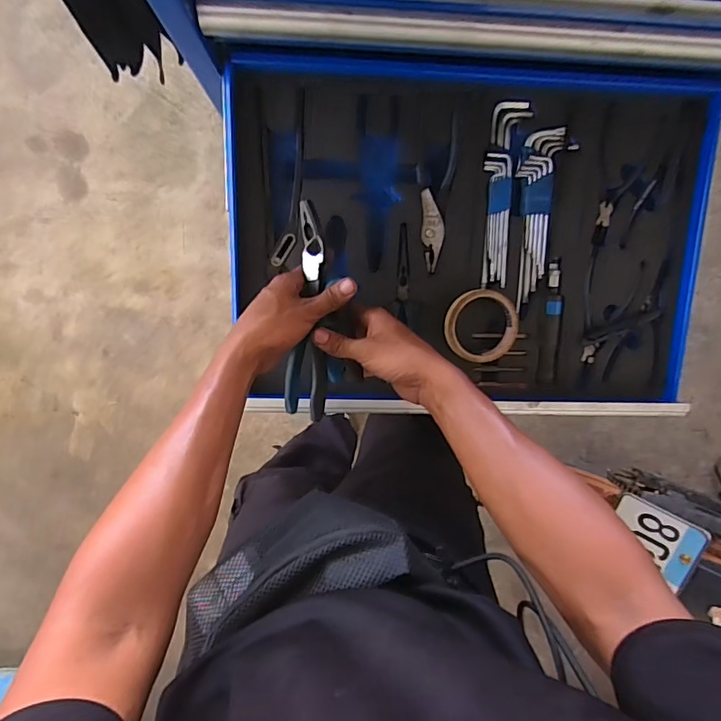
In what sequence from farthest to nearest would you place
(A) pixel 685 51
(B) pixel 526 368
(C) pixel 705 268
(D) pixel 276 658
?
(C) pixel 705 268 → (B) pixel 526 368 → (A) pixel 685 51 → (D) pixel 276 658

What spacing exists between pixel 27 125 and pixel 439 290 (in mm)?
1245

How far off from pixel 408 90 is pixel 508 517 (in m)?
0.491

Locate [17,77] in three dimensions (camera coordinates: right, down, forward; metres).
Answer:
(-0.855, -0.702, 1.274)

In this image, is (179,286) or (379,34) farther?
(179,286)

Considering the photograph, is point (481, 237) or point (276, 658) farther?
point (481, 237)

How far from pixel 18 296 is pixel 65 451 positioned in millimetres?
433

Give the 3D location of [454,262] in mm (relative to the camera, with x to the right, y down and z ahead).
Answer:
(122, -124, 638)

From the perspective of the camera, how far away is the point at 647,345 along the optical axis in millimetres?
670

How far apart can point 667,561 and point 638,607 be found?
550 millimetres

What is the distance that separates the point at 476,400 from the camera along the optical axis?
18.14 inches

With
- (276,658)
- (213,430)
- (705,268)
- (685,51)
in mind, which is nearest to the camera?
(276,658)

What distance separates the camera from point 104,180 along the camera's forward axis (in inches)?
51.10

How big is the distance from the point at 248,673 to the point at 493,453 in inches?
10.30

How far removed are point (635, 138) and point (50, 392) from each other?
1422mm

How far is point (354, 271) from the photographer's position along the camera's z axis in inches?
24.88

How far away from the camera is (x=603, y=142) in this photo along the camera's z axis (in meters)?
0.635

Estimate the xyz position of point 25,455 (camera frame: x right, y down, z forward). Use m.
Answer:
(-0.923, 0.266, 1.338)

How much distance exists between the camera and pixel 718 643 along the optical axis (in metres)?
0.288

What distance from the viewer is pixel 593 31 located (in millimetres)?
492

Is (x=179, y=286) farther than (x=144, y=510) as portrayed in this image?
Yes

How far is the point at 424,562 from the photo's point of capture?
435mm

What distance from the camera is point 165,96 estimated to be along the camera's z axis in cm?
128.1
